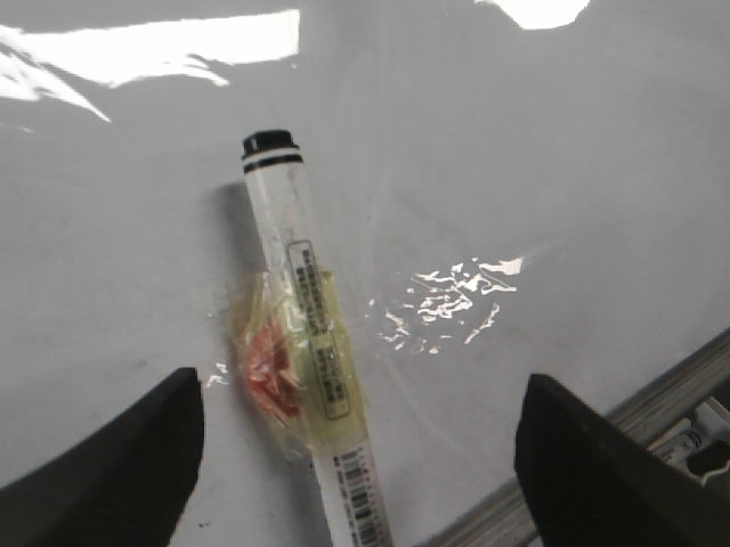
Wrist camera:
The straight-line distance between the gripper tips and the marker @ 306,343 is 0.025 metres.
